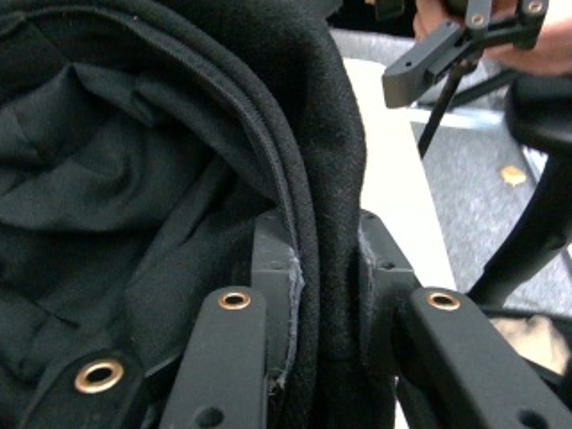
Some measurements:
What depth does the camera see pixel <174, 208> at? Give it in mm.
155 mm
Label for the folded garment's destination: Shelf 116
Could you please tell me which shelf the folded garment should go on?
Shelf 116
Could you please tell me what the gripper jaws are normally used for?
Grasping and holding objects
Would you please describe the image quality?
Slightly soft and grainy
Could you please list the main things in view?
Black fabric, dark gripper jaws, a pale flat surface, part of a hand, and a grey floor.
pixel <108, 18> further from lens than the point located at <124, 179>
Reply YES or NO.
NO
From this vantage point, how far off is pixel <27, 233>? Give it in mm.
155 mm
